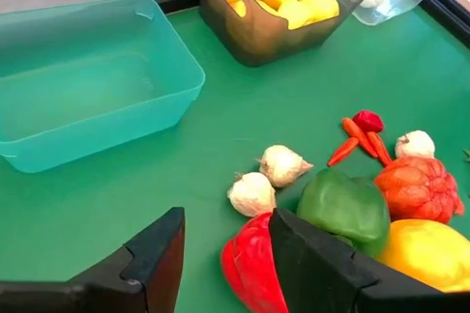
Q: Suppose the lens faces south horizontally: is the red pepper at pixel <367, 118> more to the east or west of the image centre?
A: west
Q: To keep a napkin apart from the red pepper at pixel <367, 118>, which side of the photo, right or left, should it be placed on?
A: left
Q: Imagine walking toward the camera from a point far beyond both objects along its line of sight. Which would you reach first, the red pepper at pixel <367, 118> or the green pepper at pixel <343, 206>?
A: the red pepper
Q: If the gripper traveled in a straight line from the camera to each object, which trip would be longer, the yellow lemon at pixel <296, 12> or the green pepper at pixel <343, 206>?
A: the yellow lemon
